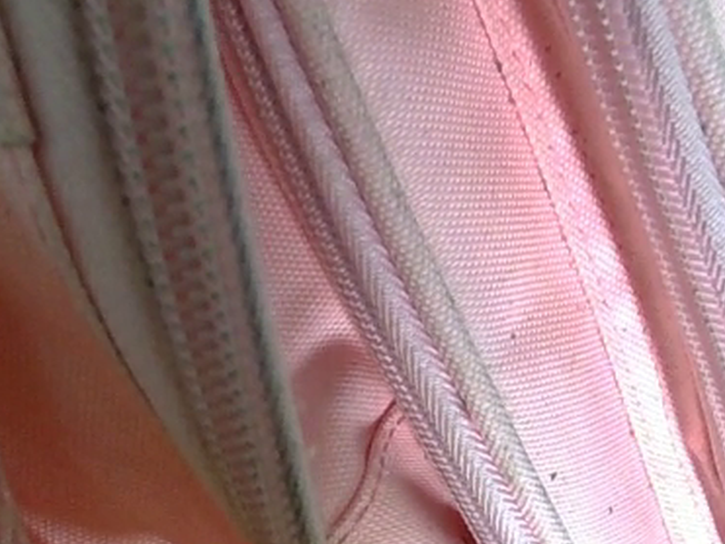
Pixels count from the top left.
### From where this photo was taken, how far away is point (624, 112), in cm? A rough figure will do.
approx. 11 cm

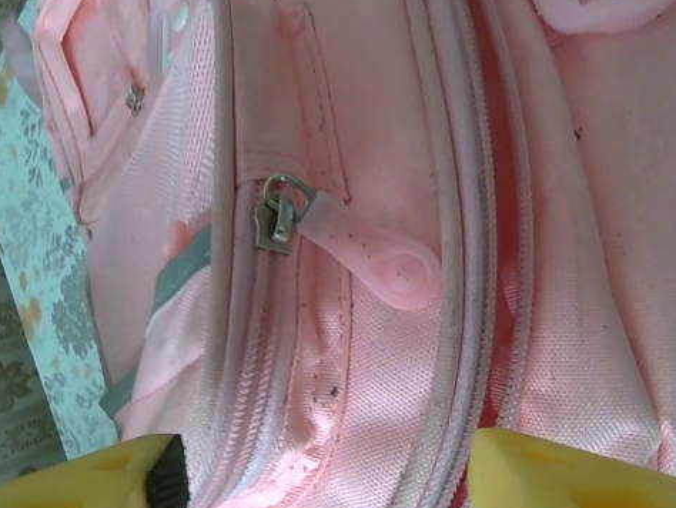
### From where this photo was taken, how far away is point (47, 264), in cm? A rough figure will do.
approx. 58 cm

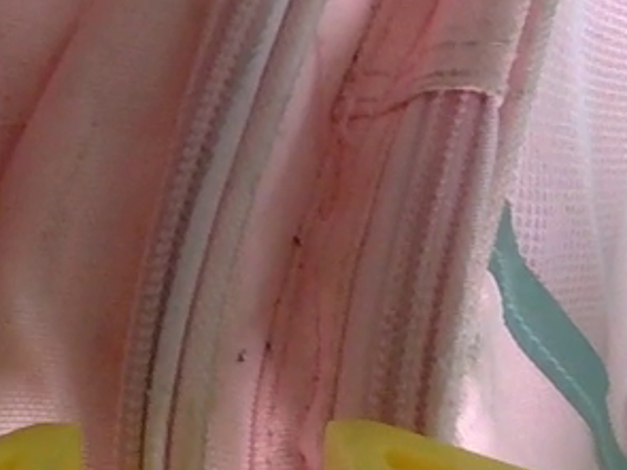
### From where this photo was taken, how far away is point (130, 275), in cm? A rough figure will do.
approx. 11 cm

